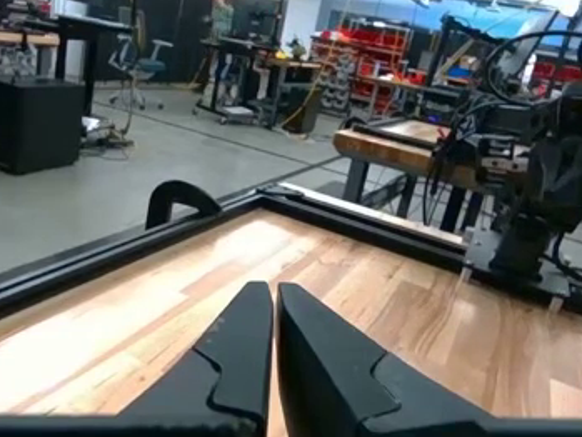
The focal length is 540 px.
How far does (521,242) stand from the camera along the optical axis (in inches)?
28.17

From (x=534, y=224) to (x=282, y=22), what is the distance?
537.4cm

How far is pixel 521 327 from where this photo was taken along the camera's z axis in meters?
0.622

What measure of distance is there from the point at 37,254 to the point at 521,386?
7.330 ft

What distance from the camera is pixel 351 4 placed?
5523 millimetres

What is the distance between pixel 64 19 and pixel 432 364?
12.275 ft

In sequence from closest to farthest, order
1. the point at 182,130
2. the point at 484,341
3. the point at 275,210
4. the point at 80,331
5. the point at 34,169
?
the point at 80,331
the point at 484,341
the point at 275,210
the point at 34,169
the point at 182,130

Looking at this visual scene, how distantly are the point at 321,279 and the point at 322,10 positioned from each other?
5466 mm

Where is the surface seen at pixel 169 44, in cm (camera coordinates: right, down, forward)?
(-121.4, -172.8, 524.6)

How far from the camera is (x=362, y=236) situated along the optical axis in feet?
2.594

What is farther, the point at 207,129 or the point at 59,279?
the point at 207,129

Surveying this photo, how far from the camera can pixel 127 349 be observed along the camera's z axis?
0.415m

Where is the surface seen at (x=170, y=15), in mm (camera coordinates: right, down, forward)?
(-1210, -2032, 5301)

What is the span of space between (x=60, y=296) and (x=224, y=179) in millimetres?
3544

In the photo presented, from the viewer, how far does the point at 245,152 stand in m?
4.930

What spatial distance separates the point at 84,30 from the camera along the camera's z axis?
145.40 inches

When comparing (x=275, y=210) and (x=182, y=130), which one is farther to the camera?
(x=182, y=130)

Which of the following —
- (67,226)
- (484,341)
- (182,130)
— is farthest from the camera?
(182,130)

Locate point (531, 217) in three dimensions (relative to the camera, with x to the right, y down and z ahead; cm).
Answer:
(29.4, -0.1, 70.2)

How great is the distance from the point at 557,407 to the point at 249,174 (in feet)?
12.712

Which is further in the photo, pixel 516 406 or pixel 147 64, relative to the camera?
pixel 147 64

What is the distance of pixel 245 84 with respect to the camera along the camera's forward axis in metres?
5.681

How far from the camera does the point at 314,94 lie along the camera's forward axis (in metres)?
5.625
